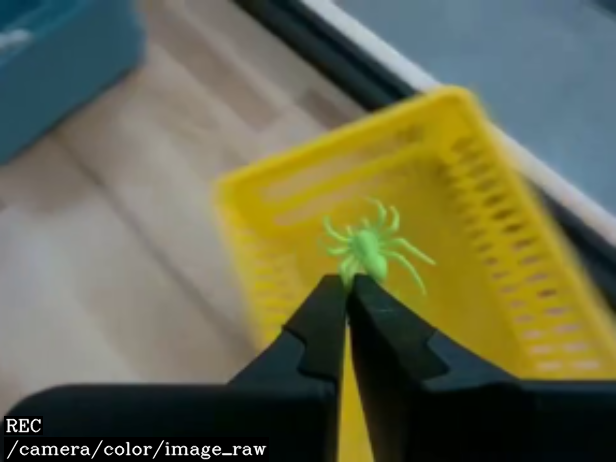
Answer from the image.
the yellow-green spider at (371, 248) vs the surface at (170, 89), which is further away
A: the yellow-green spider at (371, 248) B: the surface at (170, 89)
B
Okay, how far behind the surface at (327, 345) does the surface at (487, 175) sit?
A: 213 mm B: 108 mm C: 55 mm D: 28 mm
B
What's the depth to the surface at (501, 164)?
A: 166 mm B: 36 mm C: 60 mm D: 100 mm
A
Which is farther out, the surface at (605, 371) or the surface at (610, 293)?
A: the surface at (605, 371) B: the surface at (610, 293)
B
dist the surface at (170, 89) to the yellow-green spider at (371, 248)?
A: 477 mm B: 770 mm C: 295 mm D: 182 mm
D
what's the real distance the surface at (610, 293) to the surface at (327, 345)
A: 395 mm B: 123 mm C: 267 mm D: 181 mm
D
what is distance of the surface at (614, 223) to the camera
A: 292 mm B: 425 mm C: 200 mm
C
